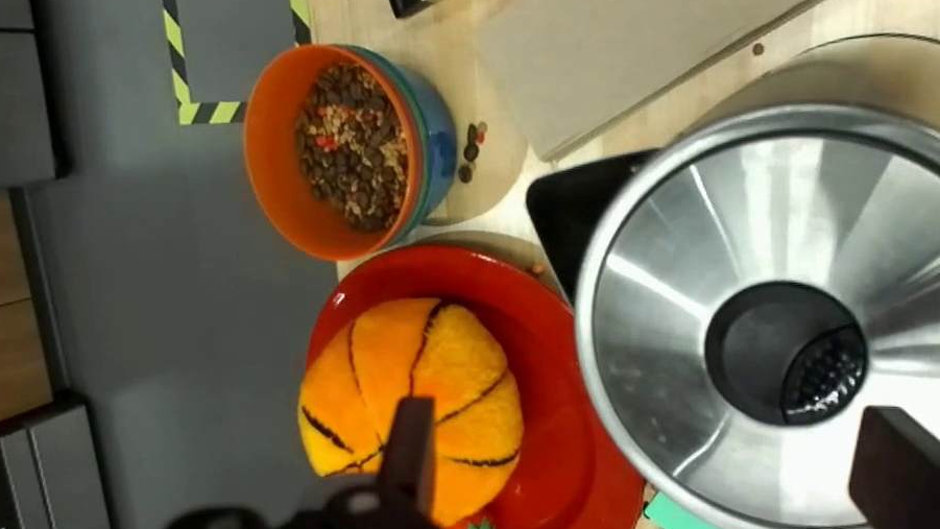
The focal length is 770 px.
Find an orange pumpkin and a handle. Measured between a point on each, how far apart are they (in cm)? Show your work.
Orange pumpkin: pixel (464, 385), depth ≈ 42.5 cm
Handle: pixel (584, 216), depth ≈ 21.7 cm
Offset across the image ≈ 7.5 cm
Depth offset = 42.5 - 21.7 = 20.8 cm
Total distance = √(offset across the image² + depth offset²) = √(7.5² + 20.8²) = 22.1 cm
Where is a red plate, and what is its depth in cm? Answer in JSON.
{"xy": [569, 489], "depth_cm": 49.7}
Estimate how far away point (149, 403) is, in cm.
229.8
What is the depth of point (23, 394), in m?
2.326
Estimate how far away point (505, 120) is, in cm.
44.6
